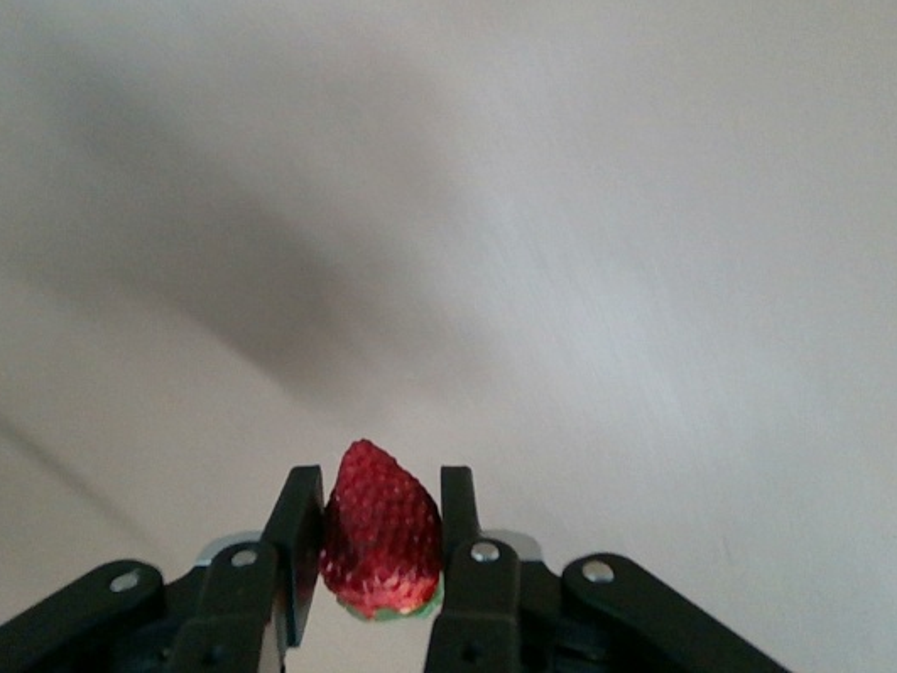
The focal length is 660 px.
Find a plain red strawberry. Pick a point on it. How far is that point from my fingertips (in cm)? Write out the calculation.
Where the fingertips would meet: at (381, 508), depth ≈ 16.4 cm
Plain red strawberry: at (380, 562), depth ≈ 13.7 cm
Ahead = object depth - fingertip depth = 13.7 - 16.4 = -2.7 cm
Right of the fingertips ≈ 0.2 cm
Down from the fingertips ≈ 0.2 cm
Distance = sqrt(ahead^2 + right^2 + down^2) = sqrt((-2.7)^2 + 0.2^2 + 0.2^2) = 2.7 cm
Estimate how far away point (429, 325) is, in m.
0.244
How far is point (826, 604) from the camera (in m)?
0.266
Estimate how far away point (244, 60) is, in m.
0.226
